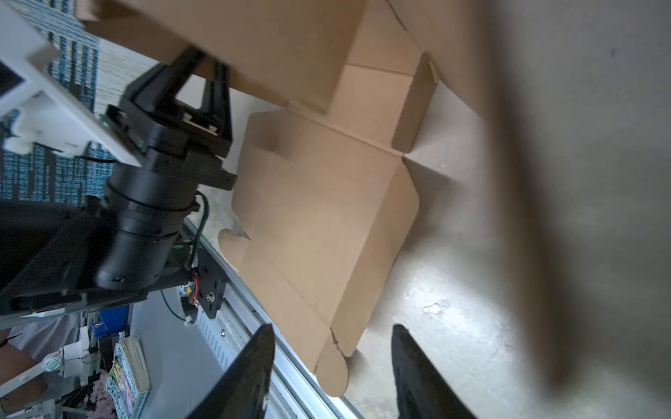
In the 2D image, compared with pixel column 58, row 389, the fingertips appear higher.
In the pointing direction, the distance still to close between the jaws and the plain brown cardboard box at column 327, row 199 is 12.6 cm.
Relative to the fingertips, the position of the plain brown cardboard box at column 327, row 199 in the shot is higher.
